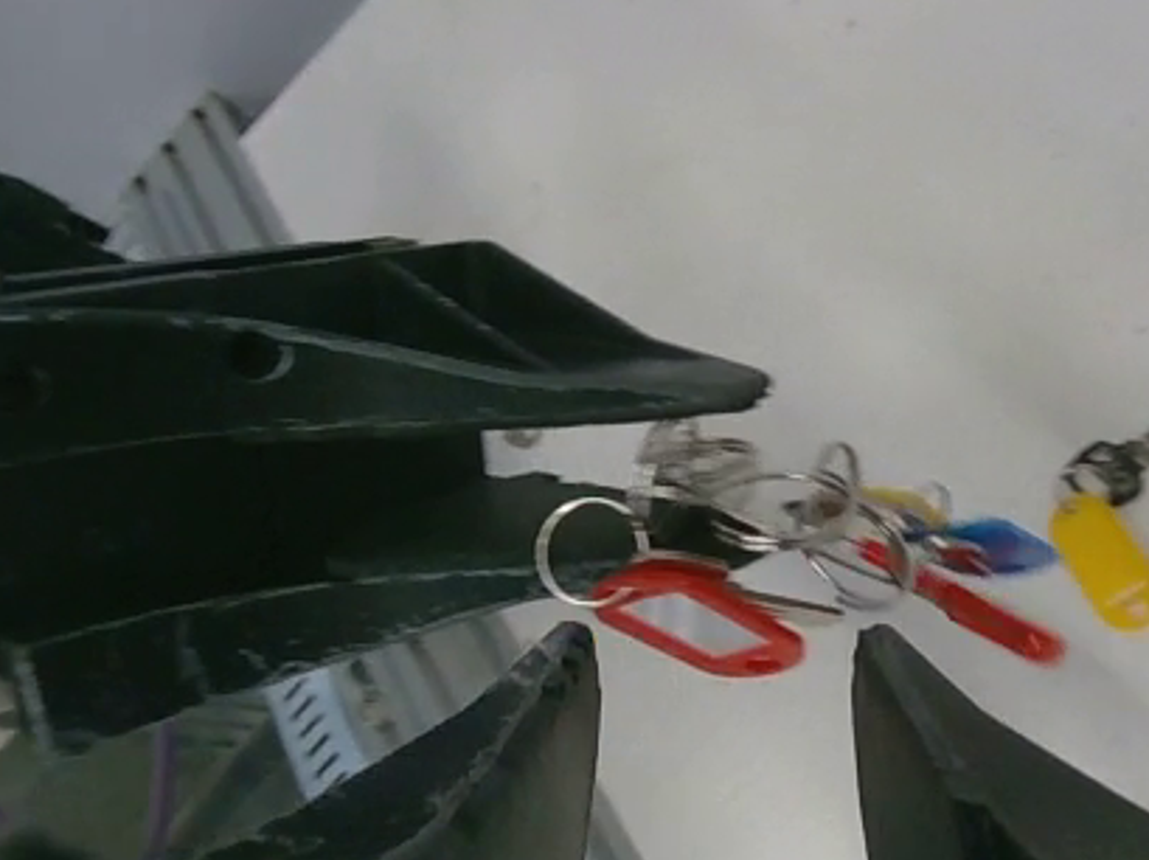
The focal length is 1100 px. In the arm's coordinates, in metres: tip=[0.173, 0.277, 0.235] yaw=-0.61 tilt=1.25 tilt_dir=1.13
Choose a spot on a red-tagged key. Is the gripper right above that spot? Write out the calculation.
Red-tagged key: pixel (681, 608)
Spot straight below the gripper: (1057, 784)
Gap right in the picture ≈ -0.030 m
Gap up in the picture ≈ 0.017 m
Picture right, in the arm's axes = (cos(yaw), sin(yaw)) = (cos(-0.61), sin(-0.61)) = (0.820, -0.573)
Picture up, in the arm's axes = (-sin(yaw), cos(yaw)) = (0.573, 0.820)
Move = gap right × picture right + gap up × picture up = -0.030 × (0.820, -0.573) + 0.017 × (0.573, 0.820) = (-0.015, 0.031) m
Target = tip + move = (0.173, 0.277) + (-0.015, 0.031) = (0.158, 0.308) m
Length of the move = √((-0.015)² + 0.031²) = 0.034 m
Lined up (within 0.02 m)? 0.034 ≥ 0.02, so no
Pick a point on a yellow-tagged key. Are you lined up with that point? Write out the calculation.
Yellow-tagged key: pixel (1116, 577)
Spot straight below the gripper: (1057, 784)
Gap right in the picture ≈ 0.024 m
Gap up in the picture ≈ 0.062 m
Picture right, in the arm's axes = (cos(yaw), sin(yaw)) = (cos(-0.61), sin(-0.61)) = (0.820, -0.573)
Picture up, in the arm's axes = (-sin(yaw), cos(yaw)) = (0.573, 0.820)
Move = gap right × picture right + gap up × picture up = 0.024 × (0.820, -0.573) + 0.062 × (0.573, 0.820) = (0.055, 0.037) m
Target = tip + move = (0.173, 0.277) + (0.055, 0.037) = (0.228, 0.314) m
Length of the move = √(0.055² + 0.037²) = 0.066 m
Lined up (within 0.02 m)? 0.066 ≥ 0.02, so no
